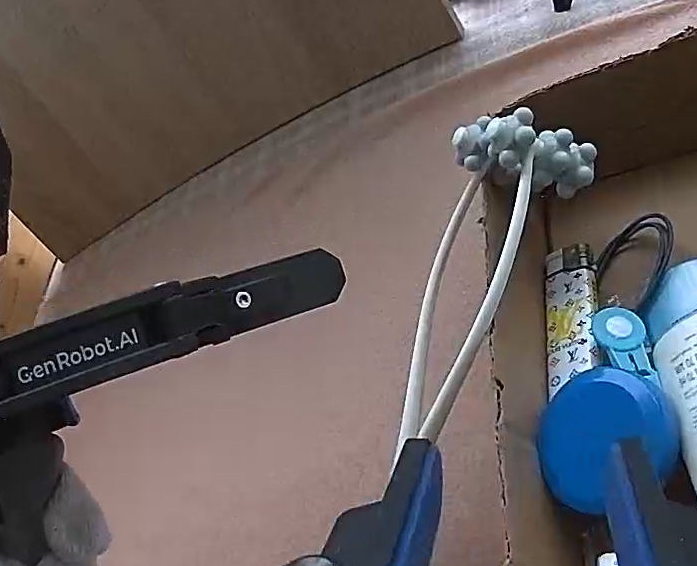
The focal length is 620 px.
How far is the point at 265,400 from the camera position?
1.201ft

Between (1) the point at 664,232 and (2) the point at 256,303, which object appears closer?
(2) the point at 256,303

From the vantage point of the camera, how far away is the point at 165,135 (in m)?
0.557

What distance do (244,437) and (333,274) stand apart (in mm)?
188

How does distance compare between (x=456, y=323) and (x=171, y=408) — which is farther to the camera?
(x=171, y=408)

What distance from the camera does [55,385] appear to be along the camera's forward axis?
0.466 ft

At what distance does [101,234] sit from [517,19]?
1.646 ft

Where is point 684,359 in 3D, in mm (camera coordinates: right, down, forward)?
(111, 26, 183)

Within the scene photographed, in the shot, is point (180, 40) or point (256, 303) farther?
point (180, 40)

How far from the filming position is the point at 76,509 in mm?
174

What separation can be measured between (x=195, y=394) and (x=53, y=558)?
0.246 m

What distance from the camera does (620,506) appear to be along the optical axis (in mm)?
91

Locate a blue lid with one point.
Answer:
(599,434)

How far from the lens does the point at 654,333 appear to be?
20.4 cm

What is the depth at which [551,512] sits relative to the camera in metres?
0.192

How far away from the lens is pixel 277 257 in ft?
1.406

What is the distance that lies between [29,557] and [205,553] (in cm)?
19.2

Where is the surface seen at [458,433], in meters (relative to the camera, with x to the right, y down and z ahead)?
(0.049, 0.069, 0.273)
